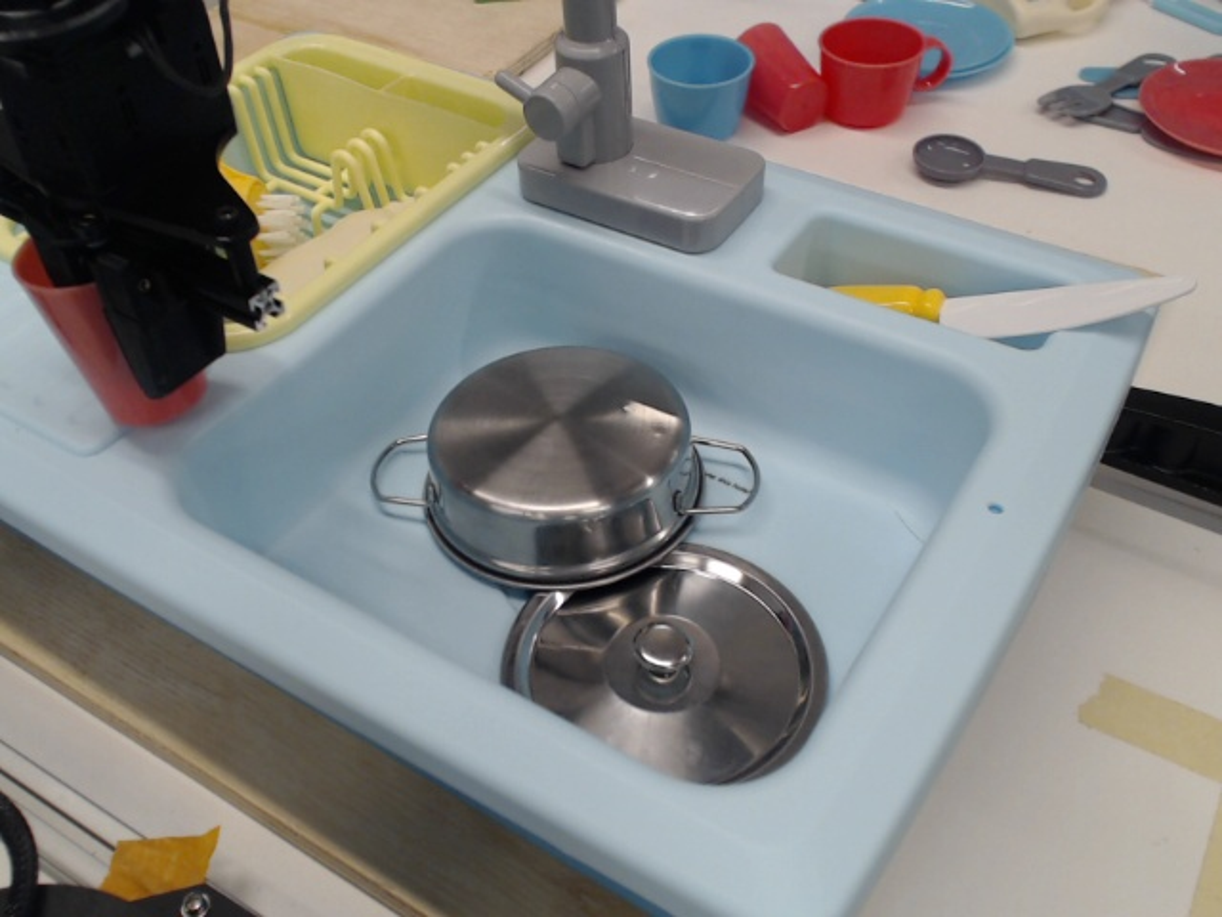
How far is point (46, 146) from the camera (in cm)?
26.9
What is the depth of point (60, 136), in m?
0.26
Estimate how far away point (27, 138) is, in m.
0.27
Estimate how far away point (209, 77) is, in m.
0.29
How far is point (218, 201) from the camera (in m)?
0.27
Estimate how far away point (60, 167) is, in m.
0.27
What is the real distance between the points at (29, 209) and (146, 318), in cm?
4.2
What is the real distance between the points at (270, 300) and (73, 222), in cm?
5.8
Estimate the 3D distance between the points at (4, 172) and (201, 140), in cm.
6.2
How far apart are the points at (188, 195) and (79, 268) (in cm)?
5.2
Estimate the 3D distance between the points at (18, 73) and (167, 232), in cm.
4.6
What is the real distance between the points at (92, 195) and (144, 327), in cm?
3.5
